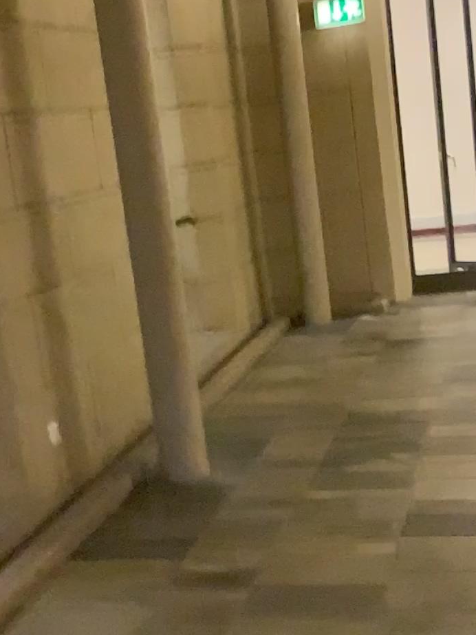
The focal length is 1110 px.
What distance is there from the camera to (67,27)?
4.89 m

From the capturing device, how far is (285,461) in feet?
16.2

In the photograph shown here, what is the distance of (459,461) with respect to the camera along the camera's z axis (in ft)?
15.3

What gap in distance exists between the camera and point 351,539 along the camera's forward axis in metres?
4.01

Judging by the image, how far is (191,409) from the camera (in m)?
4.98

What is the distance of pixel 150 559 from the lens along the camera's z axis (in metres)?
4.05
